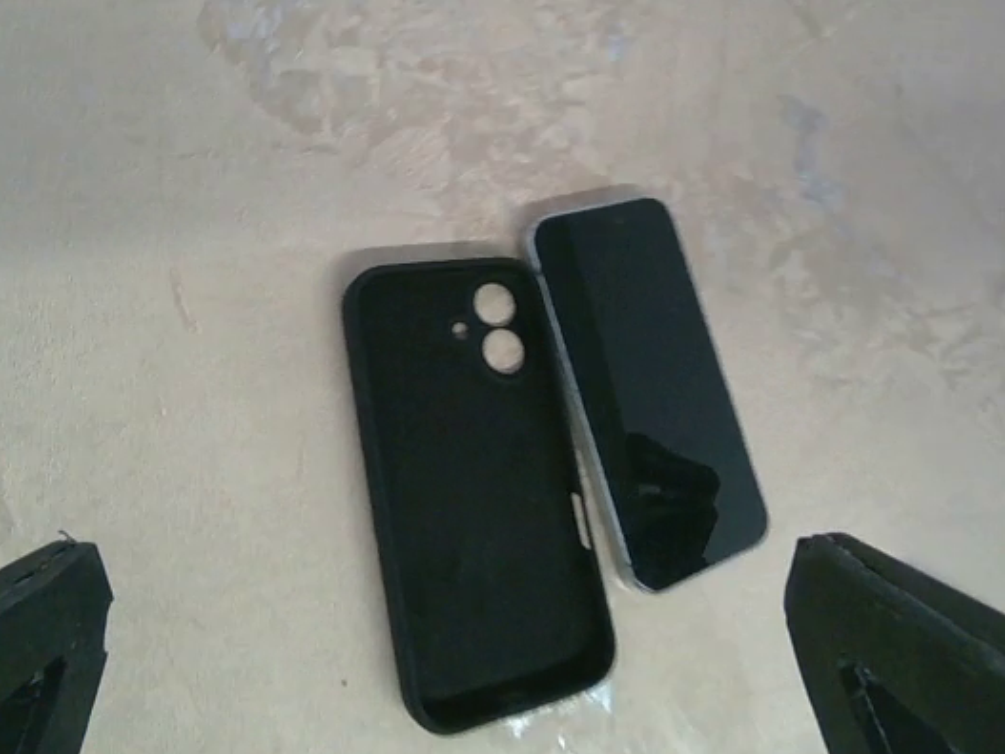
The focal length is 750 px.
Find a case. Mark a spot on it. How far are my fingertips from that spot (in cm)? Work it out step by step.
Where the fingertips would meet: at (445, 579), depth ≈ 9.5 cm
Case: at (475, 495), depth ≈ 25.5 cm
Forward = object depth - fingertip depth = 25.5 - 9.5 = 16.0 cm
Right of the fingertips ≈ 1.2 cm
Down from the fingertips ≈ 2.8 cm
Straight-line distance = sqrt(forward^2 + right^2 + down^2) = sqrt(16.0^2 + 1.2^2 + 2.8^2) = 16.3 cm
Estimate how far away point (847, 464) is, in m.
0.33
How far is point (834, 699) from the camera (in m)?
0.09
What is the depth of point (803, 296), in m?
0.34
